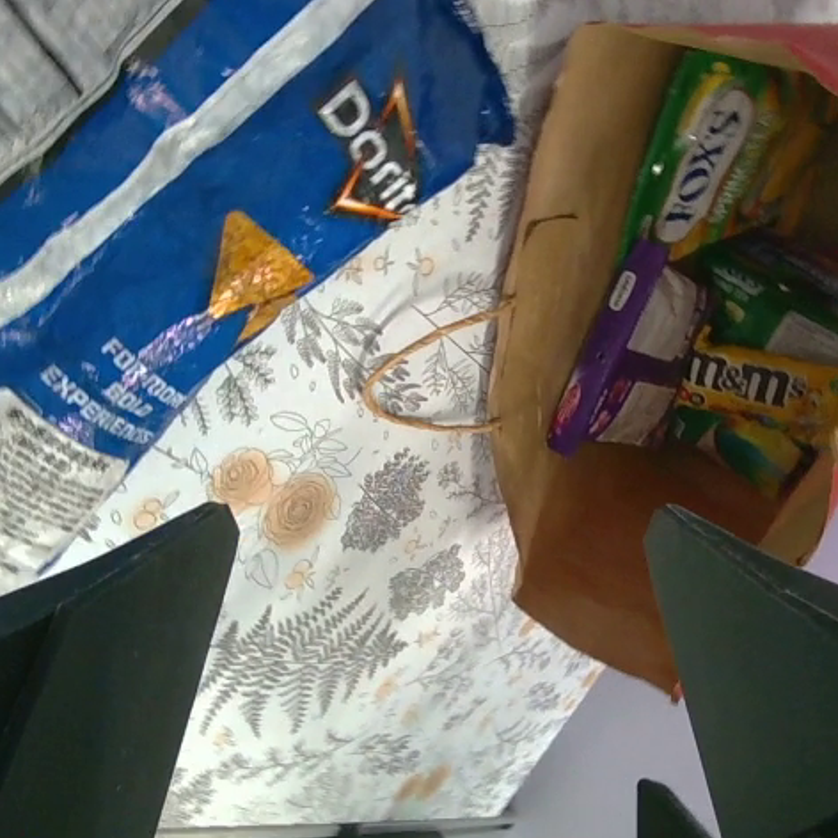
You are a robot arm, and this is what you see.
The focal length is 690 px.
Aligning the TCP with the loop handle at x=380, y=371 requires a shift to the left.
From the fingertips, the distance to the purple pack at x=618, y=354 comes to 29.4 cm.
Only counting the approach direction, the loop handle at x=380, y=371 is forward of the fingertip plane by 14.5 cm.
